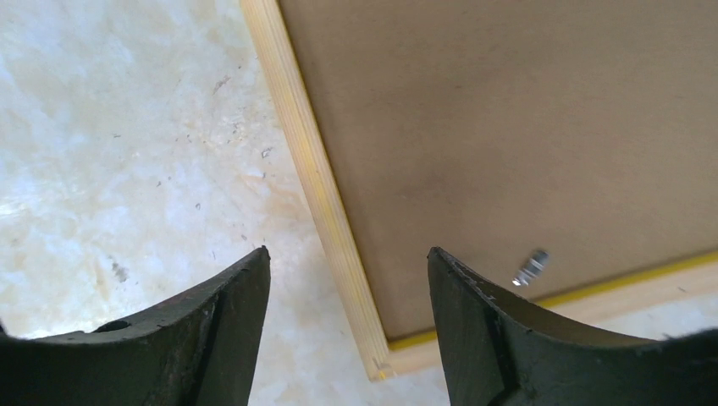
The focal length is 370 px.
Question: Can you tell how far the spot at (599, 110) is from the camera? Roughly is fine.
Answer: 17 cm.

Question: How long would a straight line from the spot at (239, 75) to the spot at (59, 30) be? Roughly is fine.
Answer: 9 cm.

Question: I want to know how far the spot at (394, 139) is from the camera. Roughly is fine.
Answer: 17 cm.

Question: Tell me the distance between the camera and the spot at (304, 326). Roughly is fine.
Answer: 21 cm.

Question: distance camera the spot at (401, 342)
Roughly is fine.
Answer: 19 cm.

